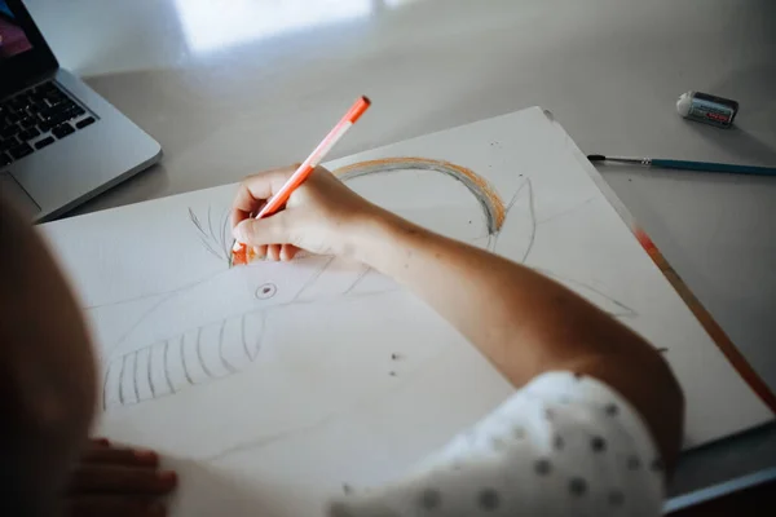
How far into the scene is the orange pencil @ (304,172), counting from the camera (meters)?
Roughly 0.611 meters
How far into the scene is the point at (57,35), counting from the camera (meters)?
Roughly 0.848 meters
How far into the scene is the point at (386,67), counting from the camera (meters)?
Roughly 0.775 meters
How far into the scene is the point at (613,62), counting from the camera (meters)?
Roughly 0.743 meters
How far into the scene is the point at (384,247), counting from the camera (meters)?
Roughly 0.593 meters
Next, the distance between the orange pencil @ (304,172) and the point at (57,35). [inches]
Roughly 15.1 inches
